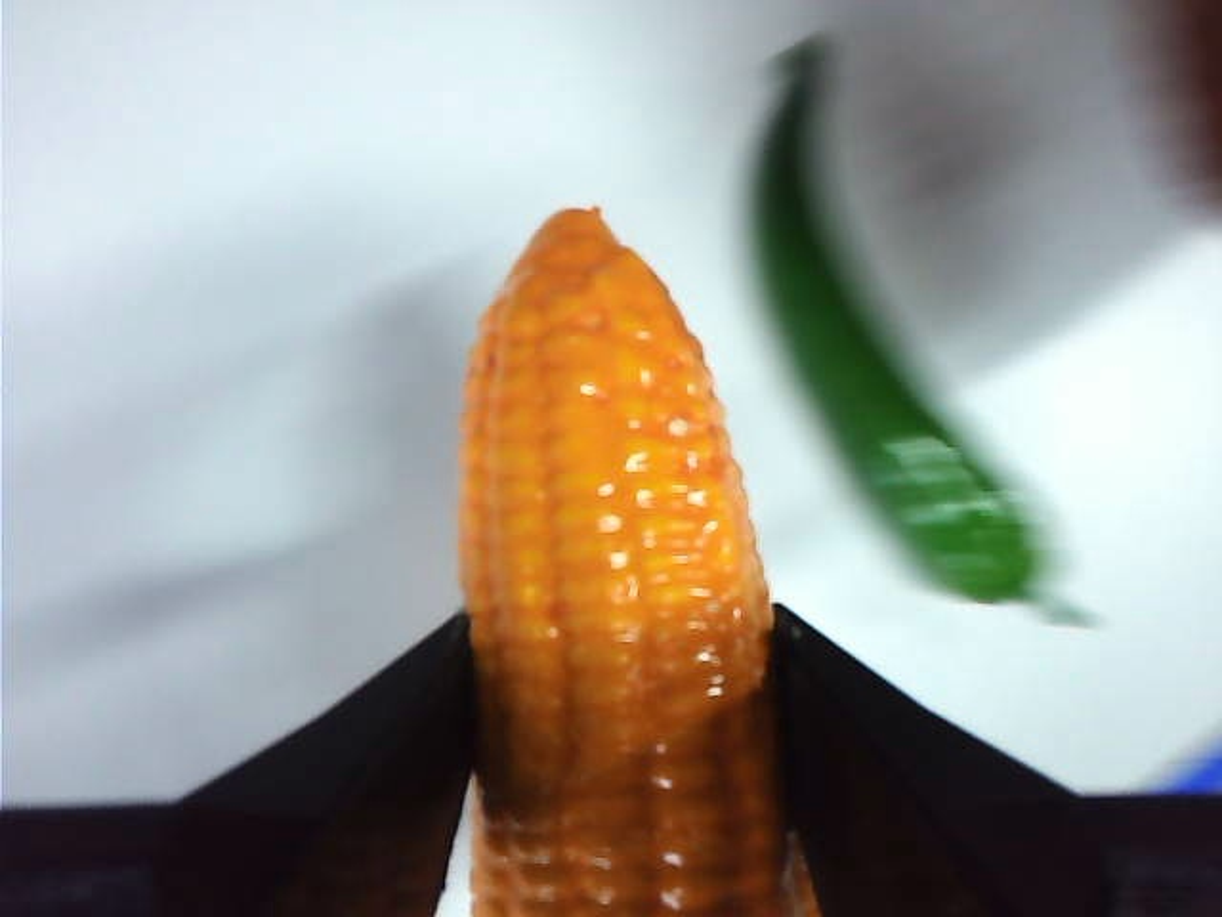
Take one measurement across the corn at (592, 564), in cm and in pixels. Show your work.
True span ≈ 4.0 cm
Edges: (463, 569), (760, 559)
Apparent span = √((760 − 463)² + (569 − 559)²) = 297 px
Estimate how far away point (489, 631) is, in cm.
11.3
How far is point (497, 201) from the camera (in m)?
0.222
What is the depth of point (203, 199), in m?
0.208
